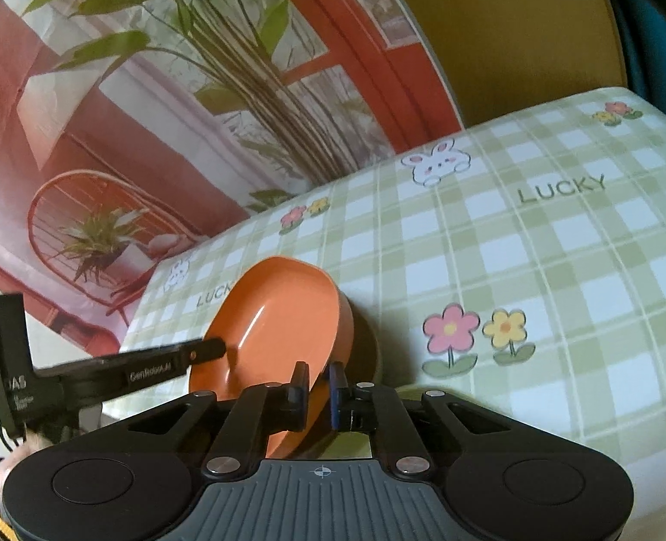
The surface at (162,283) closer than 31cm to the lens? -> No
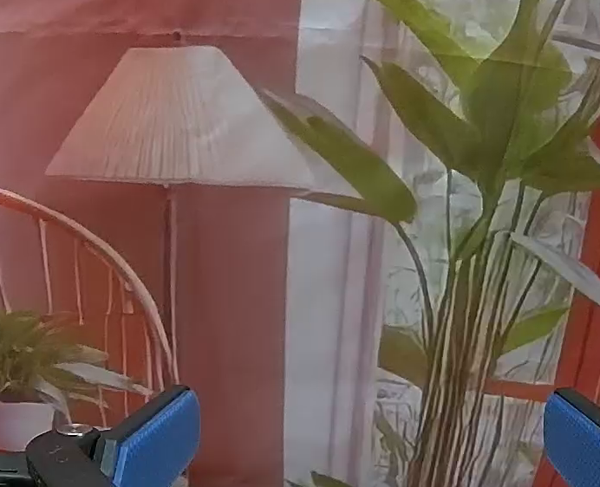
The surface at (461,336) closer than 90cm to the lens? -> Yes
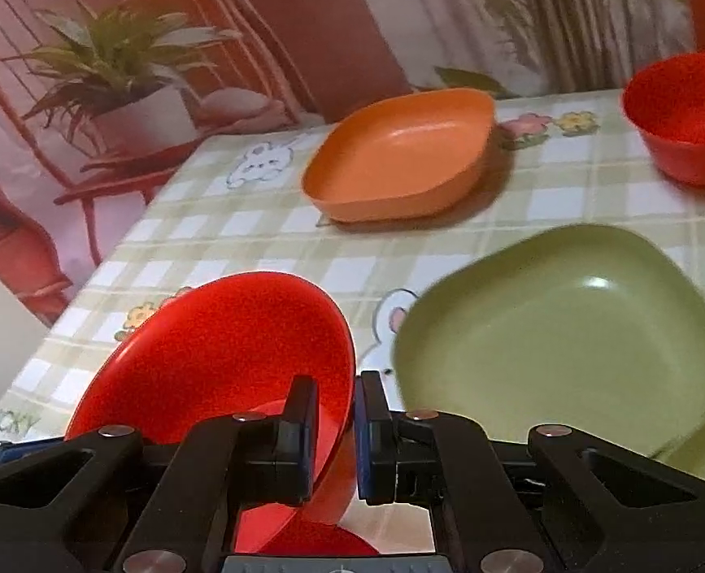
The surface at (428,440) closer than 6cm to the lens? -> No
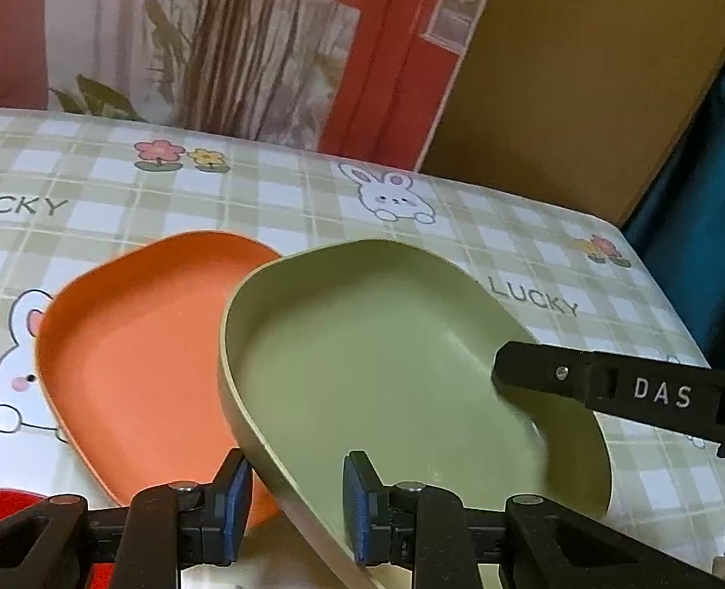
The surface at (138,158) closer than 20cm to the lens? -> No
